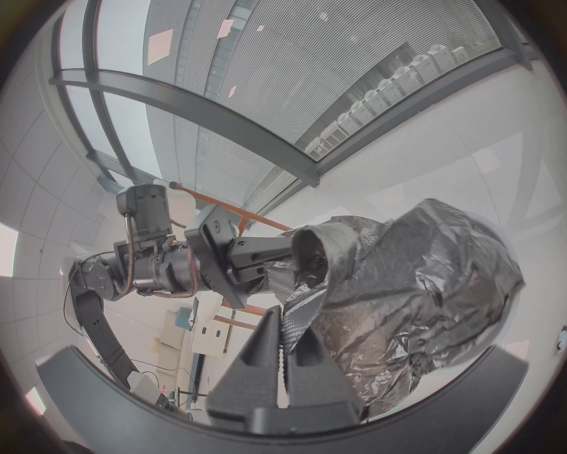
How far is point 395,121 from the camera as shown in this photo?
483 millimetres

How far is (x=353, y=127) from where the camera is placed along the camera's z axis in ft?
2.125

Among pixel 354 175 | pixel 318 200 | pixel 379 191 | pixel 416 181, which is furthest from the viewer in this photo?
pixel 318 200

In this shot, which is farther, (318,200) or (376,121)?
(318,200)

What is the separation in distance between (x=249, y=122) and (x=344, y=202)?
0.690m

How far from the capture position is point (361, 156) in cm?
68.4

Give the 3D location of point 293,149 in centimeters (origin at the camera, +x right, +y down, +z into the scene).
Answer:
(6.4, -48.3, 88.4)

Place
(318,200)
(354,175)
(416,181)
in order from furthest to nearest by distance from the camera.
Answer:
(318,200), (354,175), (416,181)

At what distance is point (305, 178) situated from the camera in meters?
0.921

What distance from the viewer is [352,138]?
70.2cm

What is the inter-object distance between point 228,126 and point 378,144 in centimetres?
78.2

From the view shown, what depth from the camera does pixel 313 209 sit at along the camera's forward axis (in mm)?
914

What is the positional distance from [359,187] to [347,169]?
0.172m

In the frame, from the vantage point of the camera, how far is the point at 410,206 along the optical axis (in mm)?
414

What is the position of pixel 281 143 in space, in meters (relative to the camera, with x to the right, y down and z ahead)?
(-0.011, -0.503, 0.851)

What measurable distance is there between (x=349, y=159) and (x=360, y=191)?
0.256 meters

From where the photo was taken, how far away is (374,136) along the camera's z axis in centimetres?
59.0

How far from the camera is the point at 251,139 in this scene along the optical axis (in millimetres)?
774

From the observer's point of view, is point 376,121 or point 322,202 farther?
point 322,202

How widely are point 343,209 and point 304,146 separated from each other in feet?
1.505

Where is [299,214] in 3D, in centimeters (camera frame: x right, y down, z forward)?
(11.3, -8.6, 101.8)

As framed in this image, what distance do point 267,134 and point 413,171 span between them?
2.518 ft
